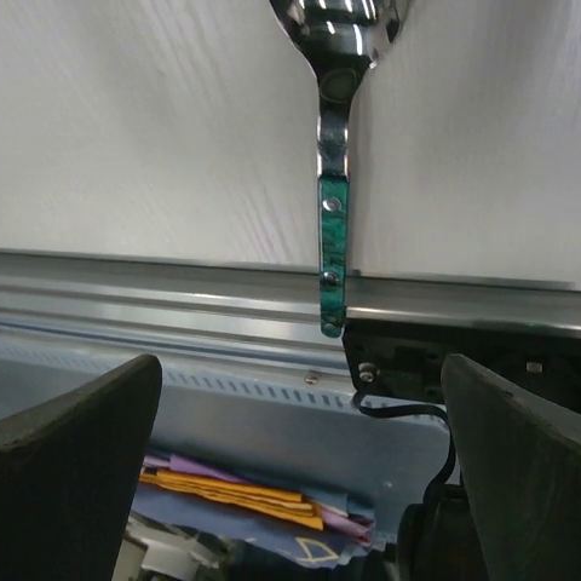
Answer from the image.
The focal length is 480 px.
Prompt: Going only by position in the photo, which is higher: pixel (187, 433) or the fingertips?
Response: The fingertips

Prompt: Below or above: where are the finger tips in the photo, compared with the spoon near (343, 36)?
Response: Below

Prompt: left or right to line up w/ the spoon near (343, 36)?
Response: Right

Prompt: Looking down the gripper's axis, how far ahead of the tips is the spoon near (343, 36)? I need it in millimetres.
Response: ~67mm

